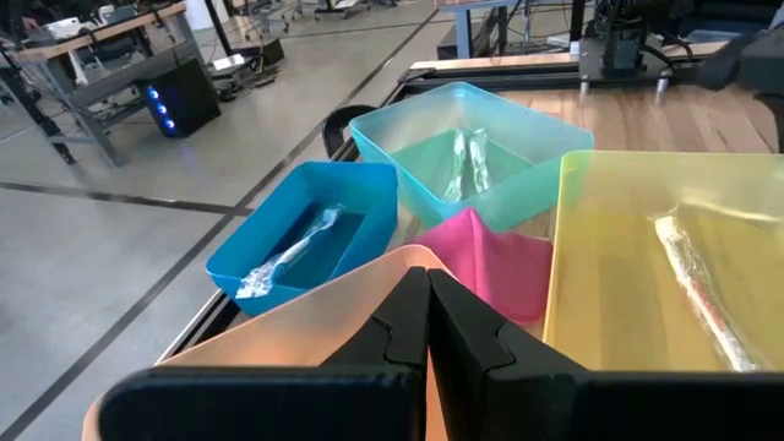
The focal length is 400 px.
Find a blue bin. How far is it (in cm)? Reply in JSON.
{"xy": [355, 184], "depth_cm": 52.2}
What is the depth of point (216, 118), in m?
3.48
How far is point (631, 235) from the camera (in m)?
0.42
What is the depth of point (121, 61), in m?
3.22
